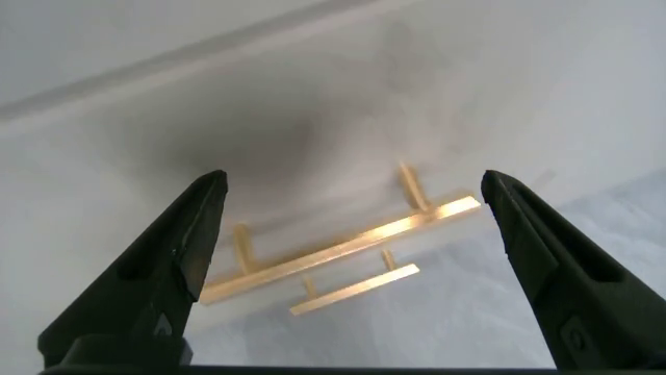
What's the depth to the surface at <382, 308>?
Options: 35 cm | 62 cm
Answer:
62 cm
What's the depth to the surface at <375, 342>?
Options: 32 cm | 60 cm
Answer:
60 cm
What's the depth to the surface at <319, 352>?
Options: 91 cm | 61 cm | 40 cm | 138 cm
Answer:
61 cm
